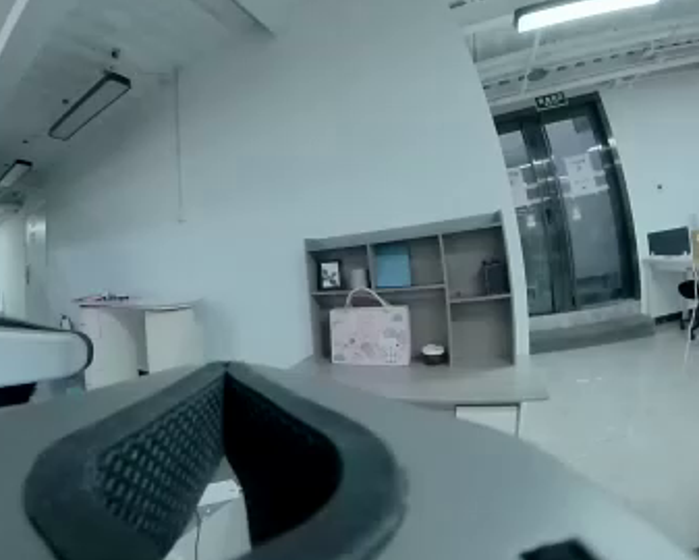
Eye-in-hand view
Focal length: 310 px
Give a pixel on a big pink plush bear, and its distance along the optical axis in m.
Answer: I can't see the big pink plush bear here.
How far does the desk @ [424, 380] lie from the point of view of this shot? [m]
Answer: 1.27 metres
